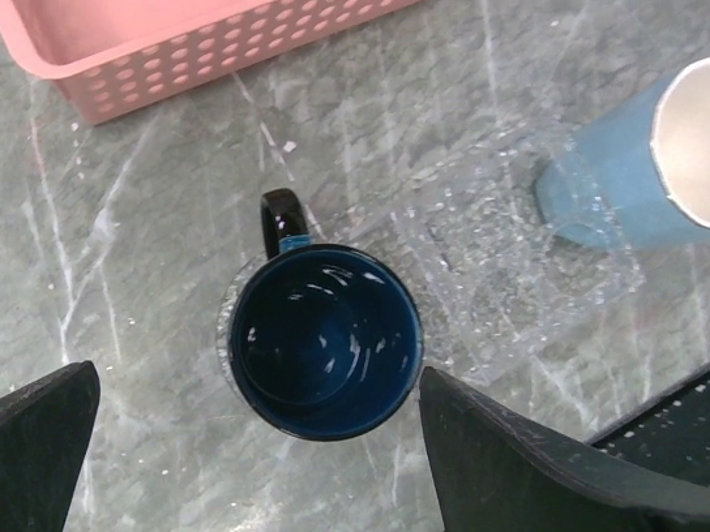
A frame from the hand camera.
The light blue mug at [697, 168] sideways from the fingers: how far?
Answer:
Should be 236 mm right.
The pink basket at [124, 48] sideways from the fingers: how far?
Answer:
Should be 66 mm left.
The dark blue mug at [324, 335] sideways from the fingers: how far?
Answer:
Should be 32 mm right.
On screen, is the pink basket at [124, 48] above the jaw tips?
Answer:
Yes.
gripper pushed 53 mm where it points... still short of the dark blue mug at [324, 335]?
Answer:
Yes
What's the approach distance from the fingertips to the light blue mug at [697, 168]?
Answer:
179 mm in the pointing direction.
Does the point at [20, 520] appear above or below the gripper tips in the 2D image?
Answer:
The point at [20, 520] appears below the gripper tips in the 2D image.
